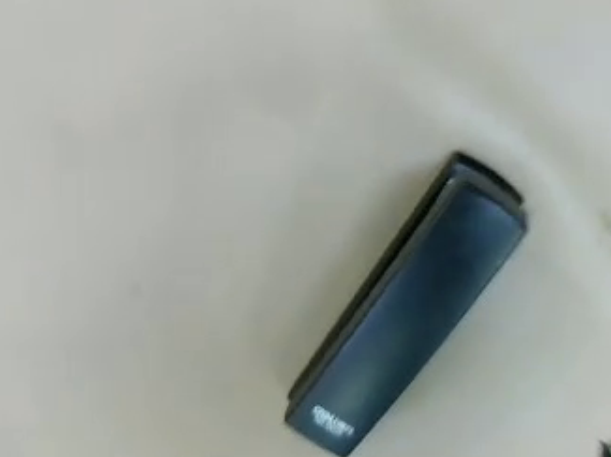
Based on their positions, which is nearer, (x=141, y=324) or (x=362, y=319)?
(x=362, y=319)

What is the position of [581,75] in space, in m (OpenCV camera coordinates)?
(0.107, -0.062, 0.246)

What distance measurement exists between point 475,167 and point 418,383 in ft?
0.29

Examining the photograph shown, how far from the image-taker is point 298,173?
26.2cm

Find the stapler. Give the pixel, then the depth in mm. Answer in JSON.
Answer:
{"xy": [409, 302], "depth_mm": 214}

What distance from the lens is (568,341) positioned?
0.841 ft

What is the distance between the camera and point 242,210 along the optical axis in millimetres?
266

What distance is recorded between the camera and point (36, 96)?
0.27 m

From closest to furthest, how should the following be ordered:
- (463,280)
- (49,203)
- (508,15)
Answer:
(463,280)
(508,15)
(49,203)

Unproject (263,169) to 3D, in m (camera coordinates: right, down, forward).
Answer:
(-0.017, -0.023, 0.263)

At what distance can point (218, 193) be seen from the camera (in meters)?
0.27

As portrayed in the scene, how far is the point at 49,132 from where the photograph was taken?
0.27 m

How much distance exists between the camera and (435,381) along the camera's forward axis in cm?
26.4

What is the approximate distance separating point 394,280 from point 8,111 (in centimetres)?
18.2

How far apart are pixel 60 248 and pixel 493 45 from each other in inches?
7.66

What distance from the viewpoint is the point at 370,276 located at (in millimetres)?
261

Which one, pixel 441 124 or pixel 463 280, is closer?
pixel 463 280
